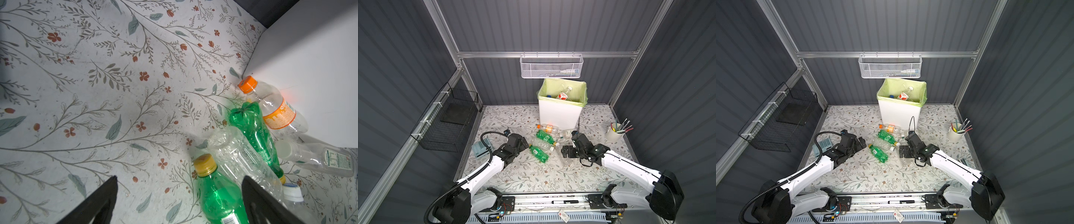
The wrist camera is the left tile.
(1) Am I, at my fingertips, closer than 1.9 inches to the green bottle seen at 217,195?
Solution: no
